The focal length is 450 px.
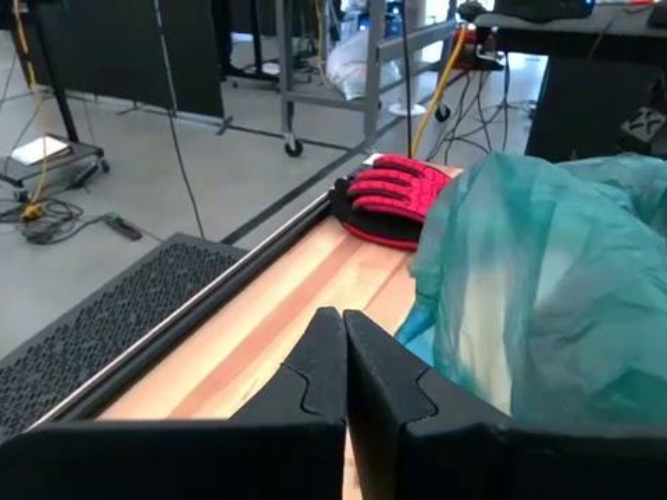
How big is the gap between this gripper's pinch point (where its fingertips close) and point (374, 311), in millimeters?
402

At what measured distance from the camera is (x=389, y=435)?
66 millimetres

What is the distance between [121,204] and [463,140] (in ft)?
6.756

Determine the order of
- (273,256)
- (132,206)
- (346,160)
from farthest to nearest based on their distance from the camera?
(346,160) → (132,206) → (273,256)

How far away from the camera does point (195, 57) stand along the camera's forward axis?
319.2 centimetres

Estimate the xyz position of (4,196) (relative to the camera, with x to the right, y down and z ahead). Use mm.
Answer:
(-1786, -291, 2327)

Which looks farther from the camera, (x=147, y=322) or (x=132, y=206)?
(x=132, y=206)

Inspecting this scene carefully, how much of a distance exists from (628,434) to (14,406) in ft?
2.562

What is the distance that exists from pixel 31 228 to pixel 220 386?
7.262ft

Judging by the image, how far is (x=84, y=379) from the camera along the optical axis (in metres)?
0.656

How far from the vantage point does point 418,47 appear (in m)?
2.631

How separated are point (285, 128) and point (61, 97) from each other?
137.0 cm

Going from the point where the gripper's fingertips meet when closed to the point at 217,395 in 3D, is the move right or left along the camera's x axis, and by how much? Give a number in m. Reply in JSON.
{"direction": "left", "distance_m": 0.111}

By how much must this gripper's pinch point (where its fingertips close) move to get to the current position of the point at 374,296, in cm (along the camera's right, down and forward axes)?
(4.3, 3.4, 42.1)

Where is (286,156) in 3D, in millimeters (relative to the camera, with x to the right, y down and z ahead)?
(-303, -602, 2891)

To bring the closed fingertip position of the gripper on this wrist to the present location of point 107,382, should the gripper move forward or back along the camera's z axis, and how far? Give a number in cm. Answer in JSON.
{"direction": "forward", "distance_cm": 28.9}

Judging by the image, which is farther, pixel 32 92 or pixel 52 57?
pixel 32 92

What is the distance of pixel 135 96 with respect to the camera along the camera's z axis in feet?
11.339

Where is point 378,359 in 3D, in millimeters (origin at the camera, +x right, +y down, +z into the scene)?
(8, 19, 78)

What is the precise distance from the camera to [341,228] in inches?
25.96

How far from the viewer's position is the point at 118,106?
3.758 meters

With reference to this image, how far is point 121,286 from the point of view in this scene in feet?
2.780

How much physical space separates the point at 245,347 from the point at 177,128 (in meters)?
3.254

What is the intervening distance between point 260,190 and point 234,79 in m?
2.180

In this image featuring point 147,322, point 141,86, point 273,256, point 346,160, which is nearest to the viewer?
point 273,256

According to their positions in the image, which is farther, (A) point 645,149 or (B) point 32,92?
(B) point 32,92

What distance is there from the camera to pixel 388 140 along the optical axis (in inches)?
117.39
